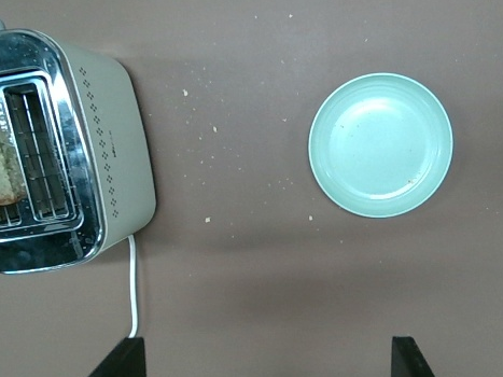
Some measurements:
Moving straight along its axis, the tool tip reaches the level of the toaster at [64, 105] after 0.260 m.
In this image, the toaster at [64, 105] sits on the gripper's left.
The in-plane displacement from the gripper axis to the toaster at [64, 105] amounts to 0.222 m left and 0.123 m up.
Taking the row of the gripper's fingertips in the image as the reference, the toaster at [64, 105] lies above it.
